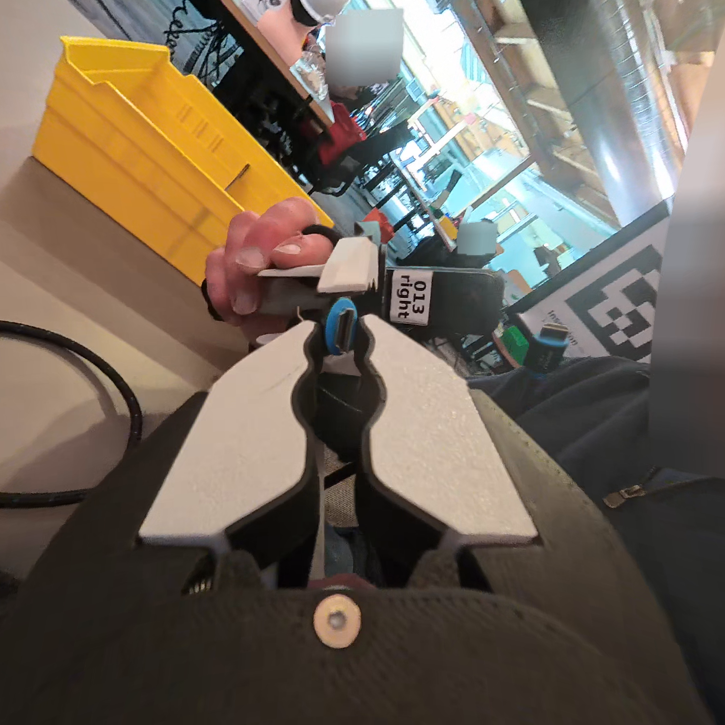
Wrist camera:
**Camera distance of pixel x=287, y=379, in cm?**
It's roughly 9.6 centimeters from the lens.

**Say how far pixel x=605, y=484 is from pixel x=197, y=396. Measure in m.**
roughly 0.381 meters

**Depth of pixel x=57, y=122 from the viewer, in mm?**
Depth: 292 millimeters.

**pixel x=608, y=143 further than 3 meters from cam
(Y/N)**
Y.

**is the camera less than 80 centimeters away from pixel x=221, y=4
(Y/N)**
N.

